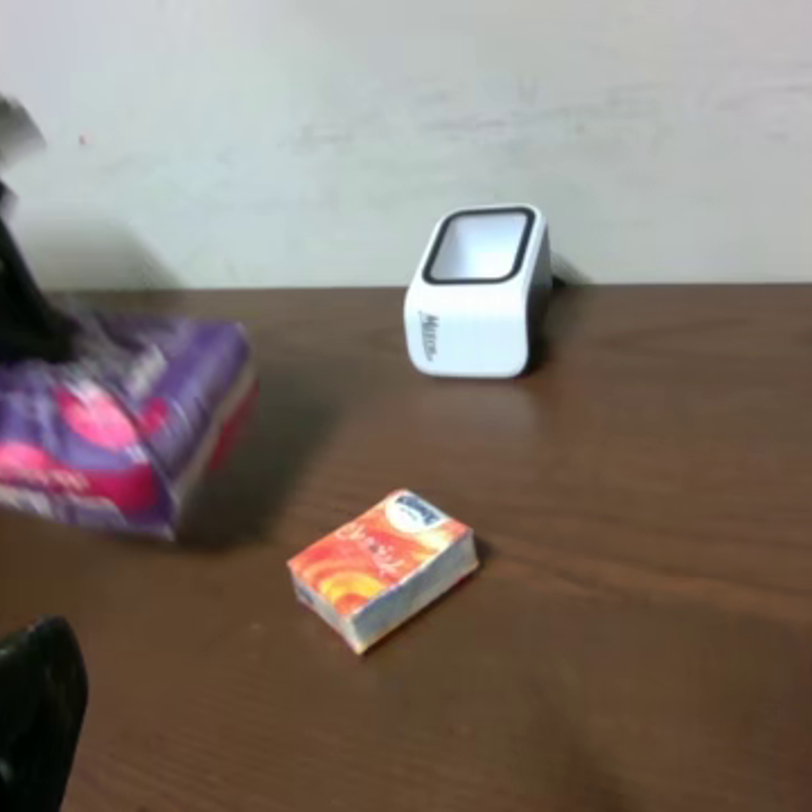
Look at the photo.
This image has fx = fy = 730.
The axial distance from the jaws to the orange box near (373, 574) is 19.0 cm.
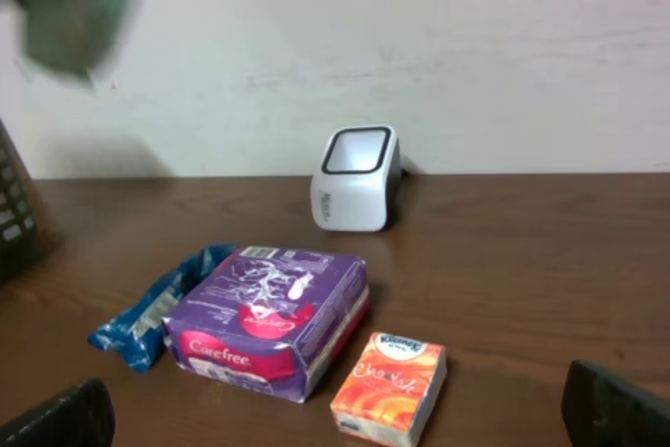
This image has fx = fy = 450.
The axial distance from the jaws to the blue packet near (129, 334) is 23.2 cm.
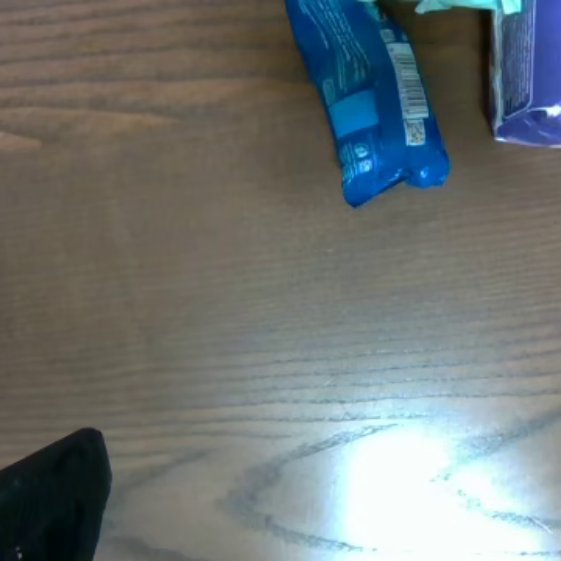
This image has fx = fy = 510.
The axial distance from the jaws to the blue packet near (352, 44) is 18.7 cm.
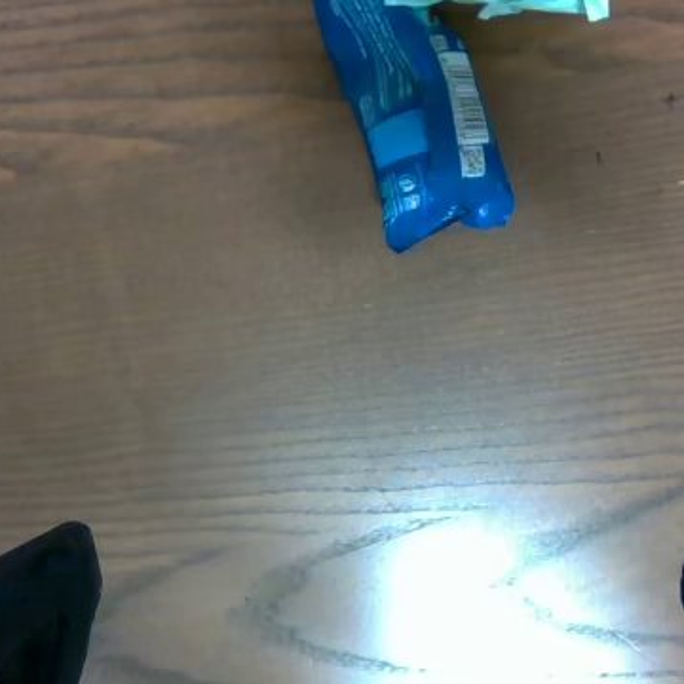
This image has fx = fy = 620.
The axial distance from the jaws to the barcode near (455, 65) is 18.4 cm.
